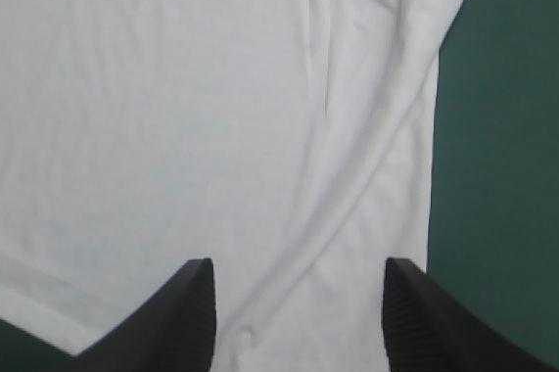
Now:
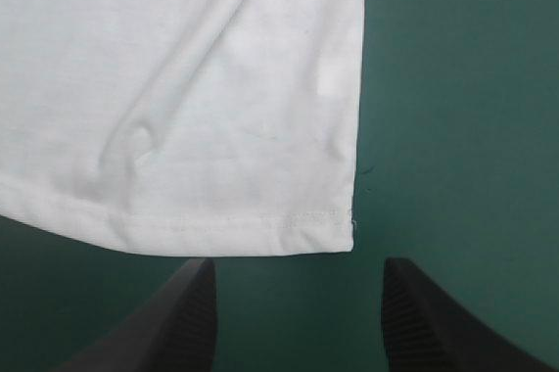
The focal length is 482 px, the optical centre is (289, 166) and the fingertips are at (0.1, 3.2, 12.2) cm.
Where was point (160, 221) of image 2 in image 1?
out of view
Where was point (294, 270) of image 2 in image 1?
out of view
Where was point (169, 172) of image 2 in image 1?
[264, 367]
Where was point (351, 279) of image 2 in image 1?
out of view
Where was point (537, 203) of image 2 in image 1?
out of view
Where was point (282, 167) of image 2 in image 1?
out of view
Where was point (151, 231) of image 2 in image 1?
out of view
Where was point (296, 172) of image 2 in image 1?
out of view
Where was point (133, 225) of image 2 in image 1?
out of view
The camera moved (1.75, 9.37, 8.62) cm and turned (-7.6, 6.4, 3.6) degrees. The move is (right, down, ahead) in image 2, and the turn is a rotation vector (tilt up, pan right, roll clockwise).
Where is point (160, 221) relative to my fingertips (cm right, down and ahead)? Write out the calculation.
Same point in image 1: out of view, so can't triangulate
Estimated depth ≈ 26.0 cm
Right of the camera = (x - centre x) × depth / focal length = (160 - 289) × 26.0 / 482 = -7.0 cm
Down from the camera = (y - centre y) × depth / focal length = (221 - 166) × 26.0 / 482 = 3.0 cm
From the fingertips = (right, down, depth) - fingertips = (-7.0, 3.0, 26.0) - (0.1, 3.2, 12.2) = (-7.1, -0.2, 13.8) cm
Between the fingers? no
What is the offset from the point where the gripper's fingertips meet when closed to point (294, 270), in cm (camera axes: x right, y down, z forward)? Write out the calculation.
Same point in image 1: out of view, so can't triangulate
Estimated depth ≈ 26.8 cm
Right of the camera = (x - centre x) × depth / focal length = (294 - 289) × 26.8 / 482 = 0.3 cm
Down from the camera = (y - centre y) × depth / focal length = (270 - 166) × 26.8 / 482 = 5.8 cm
From the fingertips = (right, down, depth) - fingertips = (0.3, 5.8, 26.8) - (0.1, 3.2, 12.2) = (0.2, 2.6, 14.6) cm
Between the fingers? no
